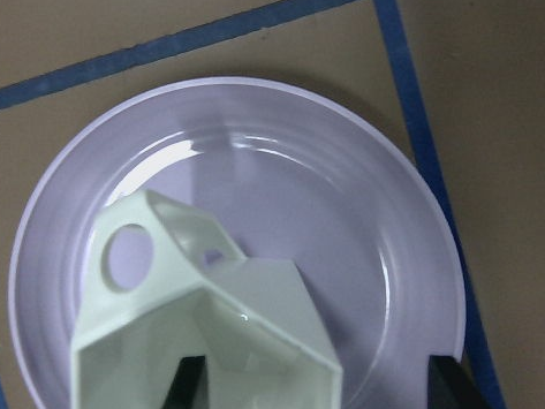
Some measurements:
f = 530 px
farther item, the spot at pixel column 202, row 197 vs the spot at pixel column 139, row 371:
spot at pixel column 202, row 197
